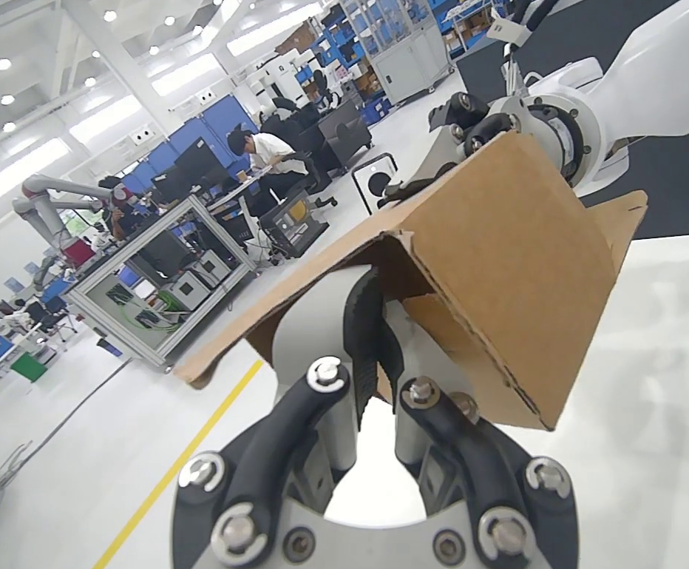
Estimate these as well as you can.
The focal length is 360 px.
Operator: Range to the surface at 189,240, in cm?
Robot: 379.2 centimeters or so.
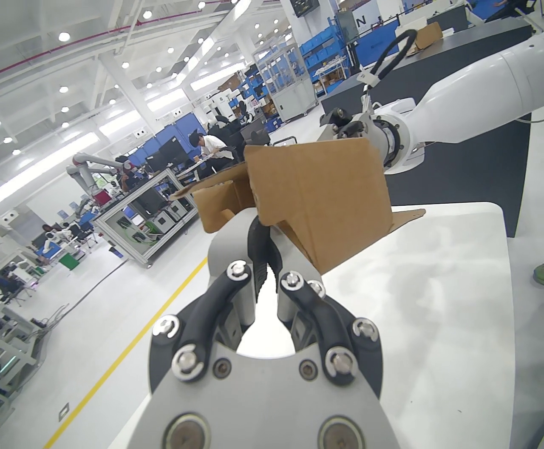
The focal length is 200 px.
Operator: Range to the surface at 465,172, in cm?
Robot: 80.4 centimeters or so.
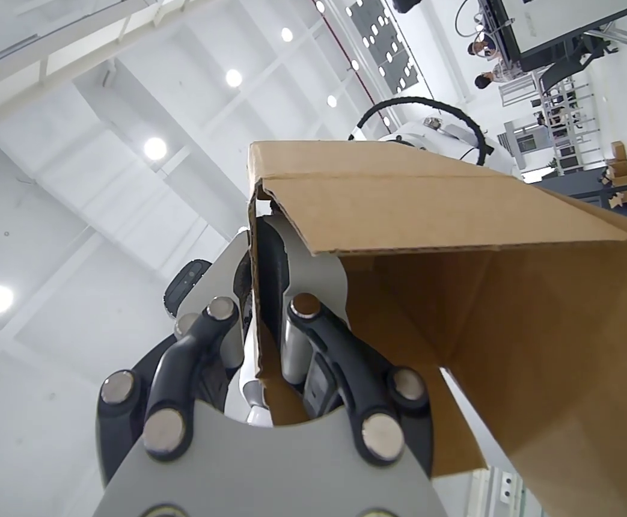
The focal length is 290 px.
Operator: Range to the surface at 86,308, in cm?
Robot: 308.2 centimeters or so.
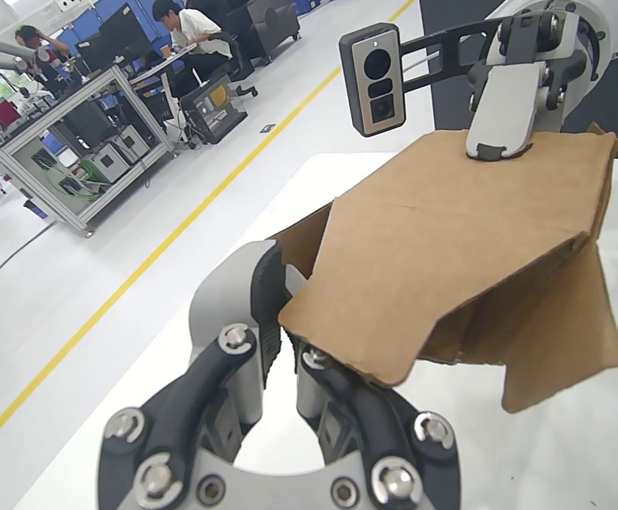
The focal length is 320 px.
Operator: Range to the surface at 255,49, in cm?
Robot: 367.7 centimeters or so.
